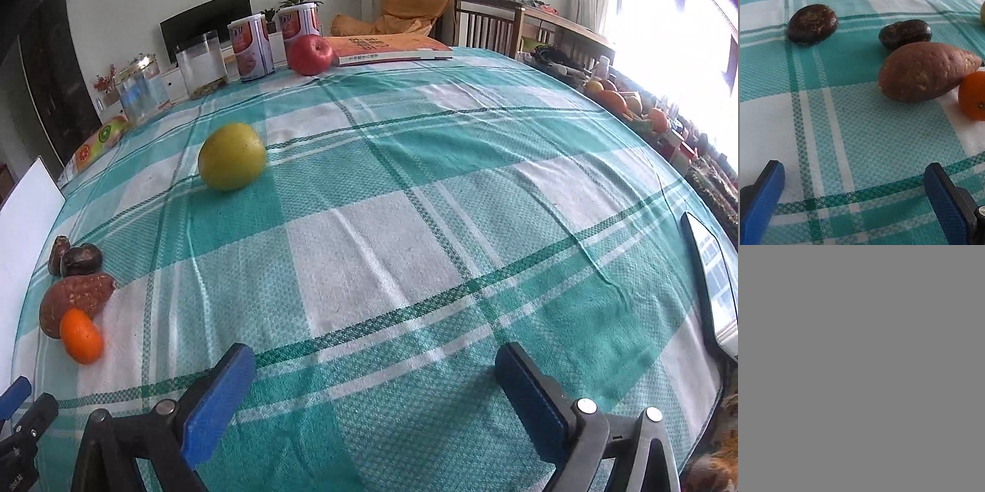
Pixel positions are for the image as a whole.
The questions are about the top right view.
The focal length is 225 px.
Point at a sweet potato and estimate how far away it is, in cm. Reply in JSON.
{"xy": [924, 72], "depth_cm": 12.8}
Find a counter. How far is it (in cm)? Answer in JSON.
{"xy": [819, 127], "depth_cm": 13.9}
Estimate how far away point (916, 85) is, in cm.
12.9
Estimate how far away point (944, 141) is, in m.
0.134
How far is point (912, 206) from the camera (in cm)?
10.9
